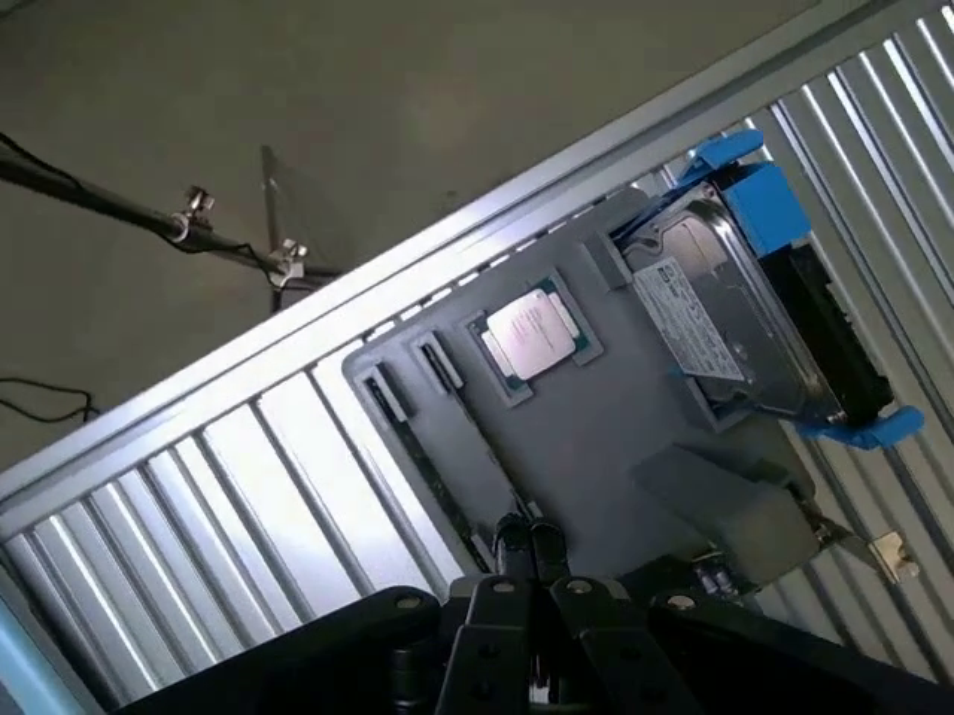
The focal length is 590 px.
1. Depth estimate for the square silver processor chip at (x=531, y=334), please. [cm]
The square silver processor chip at (x=531, y=334) appears at a camera distance of 33.0 centimetres.
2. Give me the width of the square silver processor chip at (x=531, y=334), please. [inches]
Side to side, the width of the square silver processor chip at (x=531, y=334) is about 1.9 inches.
